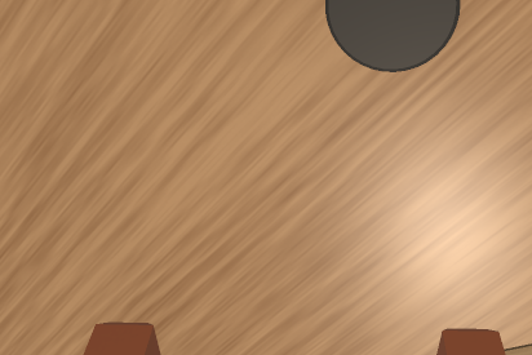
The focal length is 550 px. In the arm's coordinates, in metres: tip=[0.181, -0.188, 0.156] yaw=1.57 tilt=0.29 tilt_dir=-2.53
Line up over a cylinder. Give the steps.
Cylinder: at (393, 3)
Where the gripper would land: (347, 176)
Gap right in the picture ≈ 0.013 m
Gap up in the picture ≈ 0.066 m
Picture right, in the arm's axes = (cos(yaw), sin(yaw)) = (cos(1.57), sin(1.57)) = (0.001, 1.000)
Picture up, in the arm's axes = (-sin(yaw), cos(yaw)) = (-1.000, 0.001)
Move = gap right × picture right + gap up × picture up = 0.013 × (0.001, 1.000) + 0.066 × (-1.000, 0.001) = (-0.066, 0.013) m
Target = tip + move = (0.181, -0.188) + (-0.066, 0.013) = (0.115, -0.175) m
Distance to move = √((-0.066)² + 0.013²) = 0.067 m
Lined up before the move (within 0.02 m)? 0.067 ≥ 0.02, so no
